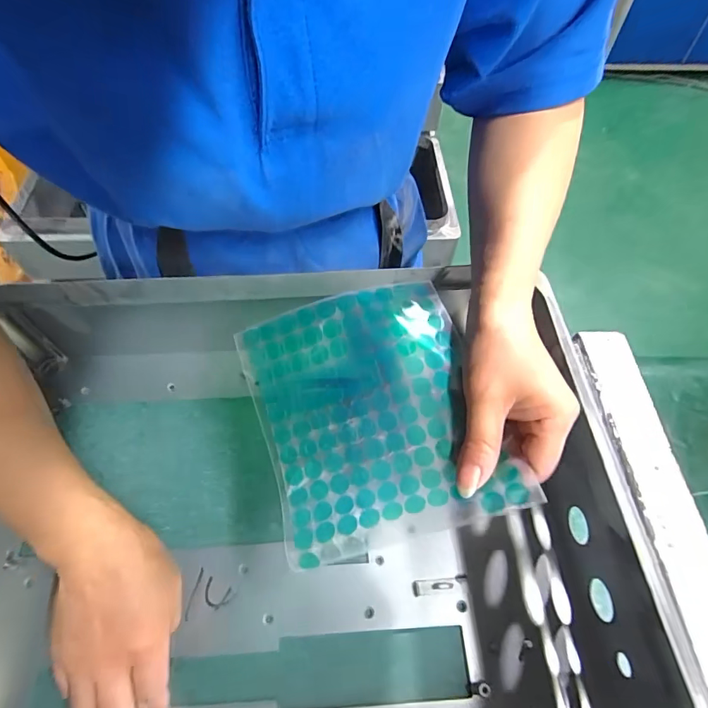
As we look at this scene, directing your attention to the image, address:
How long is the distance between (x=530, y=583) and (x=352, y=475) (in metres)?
0.18

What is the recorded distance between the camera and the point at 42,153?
229 millimetres

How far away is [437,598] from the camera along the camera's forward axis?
33.0 centimetres

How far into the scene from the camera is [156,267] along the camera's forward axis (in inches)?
14.66

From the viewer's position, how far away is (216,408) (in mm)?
411

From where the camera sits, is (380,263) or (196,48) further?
(380,263)

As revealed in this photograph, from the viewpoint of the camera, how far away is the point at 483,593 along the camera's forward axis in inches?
13.08

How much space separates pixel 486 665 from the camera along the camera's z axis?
30.8 centimetres

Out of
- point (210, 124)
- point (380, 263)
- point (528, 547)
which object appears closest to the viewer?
point (210, 124)

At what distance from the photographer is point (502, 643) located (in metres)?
0.32

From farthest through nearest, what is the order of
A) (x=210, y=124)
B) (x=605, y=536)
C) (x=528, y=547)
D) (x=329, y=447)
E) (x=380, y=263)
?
(x=380, y=263)
(x=528, y=547)
(x=605, y=536)
(x=329, y=447)
(x=210, y=124)

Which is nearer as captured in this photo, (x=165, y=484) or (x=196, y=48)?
(x=196, y=48)

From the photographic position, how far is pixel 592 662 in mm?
302

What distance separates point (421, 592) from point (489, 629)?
0.172 feet

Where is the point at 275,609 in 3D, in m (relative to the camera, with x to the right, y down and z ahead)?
(-0.057, 0.186, 0.327)

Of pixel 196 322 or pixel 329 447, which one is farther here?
pixel 196 322

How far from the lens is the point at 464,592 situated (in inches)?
13.04

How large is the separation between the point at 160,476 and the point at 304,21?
344 millimetres

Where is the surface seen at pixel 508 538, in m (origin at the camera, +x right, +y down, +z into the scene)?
(0.122, 0.146, 0.355)

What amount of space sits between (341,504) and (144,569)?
0.13m

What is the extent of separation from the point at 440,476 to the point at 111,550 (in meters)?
0.20

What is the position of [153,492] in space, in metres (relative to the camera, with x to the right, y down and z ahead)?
(-0.168, 0.116, 0.376)

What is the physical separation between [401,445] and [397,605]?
5.79 inches
